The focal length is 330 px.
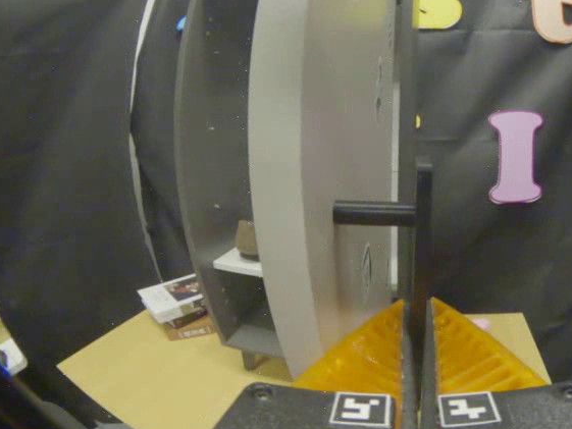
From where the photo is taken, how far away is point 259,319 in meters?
0.779

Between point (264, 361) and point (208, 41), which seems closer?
point (208, 41)

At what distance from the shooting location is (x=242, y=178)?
2.410 ft

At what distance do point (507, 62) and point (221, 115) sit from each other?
0.763 meters

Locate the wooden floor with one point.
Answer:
[157, 384]

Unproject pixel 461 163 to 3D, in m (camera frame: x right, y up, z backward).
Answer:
(0.475, 0.158, -0.796)

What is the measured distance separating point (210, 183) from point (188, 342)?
1.868 feet

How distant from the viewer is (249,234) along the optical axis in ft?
2.082

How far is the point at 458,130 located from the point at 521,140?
18.5 cm

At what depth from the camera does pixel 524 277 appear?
0.788 meters

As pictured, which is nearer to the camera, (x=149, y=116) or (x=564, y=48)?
(x=564, y=48)

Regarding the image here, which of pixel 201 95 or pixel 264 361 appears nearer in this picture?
pixel 201 95

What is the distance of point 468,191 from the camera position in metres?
0.806

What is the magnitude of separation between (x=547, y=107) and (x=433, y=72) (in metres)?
0.348

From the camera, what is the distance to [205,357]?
2.640 feet

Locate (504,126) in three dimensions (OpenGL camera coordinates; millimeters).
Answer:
(576, 270, -710)

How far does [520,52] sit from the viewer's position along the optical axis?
62.2 cm

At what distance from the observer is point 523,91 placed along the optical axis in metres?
0.656
